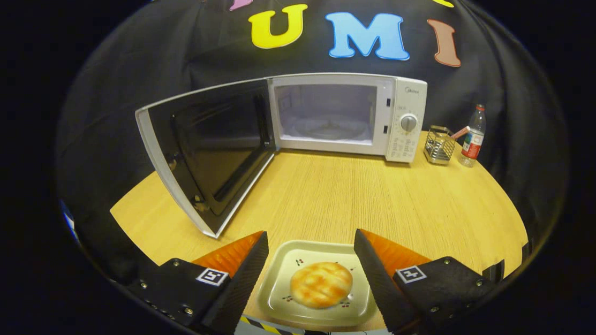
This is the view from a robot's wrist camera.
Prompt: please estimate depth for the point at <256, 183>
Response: 40.7 centimetres

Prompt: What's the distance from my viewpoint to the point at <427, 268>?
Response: 5.7 centimetres

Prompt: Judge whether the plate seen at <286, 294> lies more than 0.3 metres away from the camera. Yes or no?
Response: No

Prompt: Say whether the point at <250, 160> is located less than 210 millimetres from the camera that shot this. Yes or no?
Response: No

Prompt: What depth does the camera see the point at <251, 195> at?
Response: 36.9 centimetres

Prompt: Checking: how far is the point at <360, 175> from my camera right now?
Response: 38.7 centimetres

